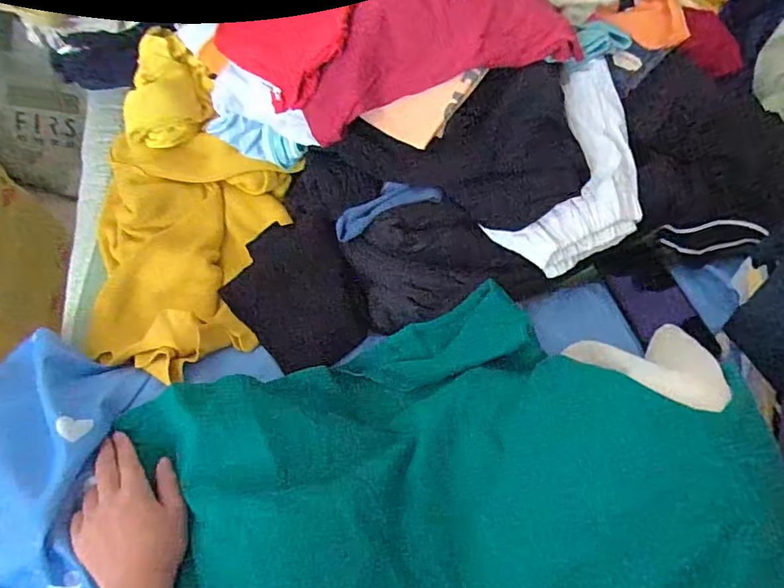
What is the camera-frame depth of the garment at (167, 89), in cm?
76.7
